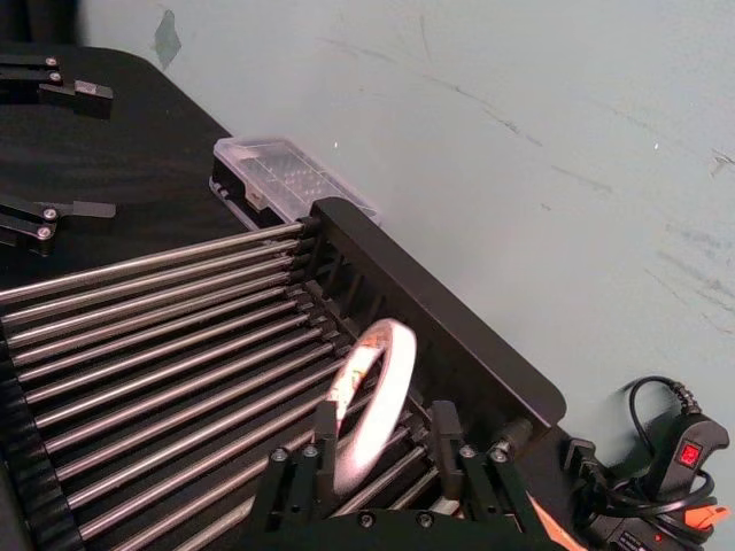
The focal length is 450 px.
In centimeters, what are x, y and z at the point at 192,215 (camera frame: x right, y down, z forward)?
(-16.6, -6.3, 42.1)

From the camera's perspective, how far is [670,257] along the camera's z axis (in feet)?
0.91

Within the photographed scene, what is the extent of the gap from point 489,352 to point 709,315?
0.14m

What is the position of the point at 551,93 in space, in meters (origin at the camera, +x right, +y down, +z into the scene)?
(0.120, -0.125, 0.298)

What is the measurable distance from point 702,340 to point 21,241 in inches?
14.78

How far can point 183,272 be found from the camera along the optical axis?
278mm

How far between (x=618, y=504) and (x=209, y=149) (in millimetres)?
510

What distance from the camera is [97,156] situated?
1.450 ft

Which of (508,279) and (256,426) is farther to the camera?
(508,279)

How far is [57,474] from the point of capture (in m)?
0.22

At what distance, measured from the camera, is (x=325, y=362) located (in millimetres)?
329

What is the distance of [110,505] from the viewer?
220mm

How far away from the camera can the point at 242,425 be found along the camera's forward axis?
0.27m

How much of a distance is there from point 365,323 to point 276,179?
0.18 metres

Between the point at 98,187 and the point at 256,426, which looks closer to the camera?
the point at 256,426

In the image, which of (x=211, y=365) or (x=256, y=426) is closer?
(x=256, y=426)

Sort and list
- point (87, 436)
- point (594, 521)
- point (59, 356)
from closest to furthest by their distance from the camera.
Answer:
point (87, 436) → point (59, 356) → point (594, 521)

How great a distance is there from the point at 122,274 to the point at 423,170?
245 mm

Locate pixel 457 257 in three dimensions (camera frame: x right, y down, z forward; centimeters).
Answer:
(7.4, -2.1, 38.5)

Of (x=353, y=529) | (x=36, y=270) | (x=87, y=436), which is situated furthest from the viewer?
(x=36, y=270)

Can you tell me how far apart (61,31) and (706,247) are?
99.0 cm

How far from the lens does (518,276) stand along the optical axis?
1.150ft

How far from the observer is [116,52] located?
644 mm
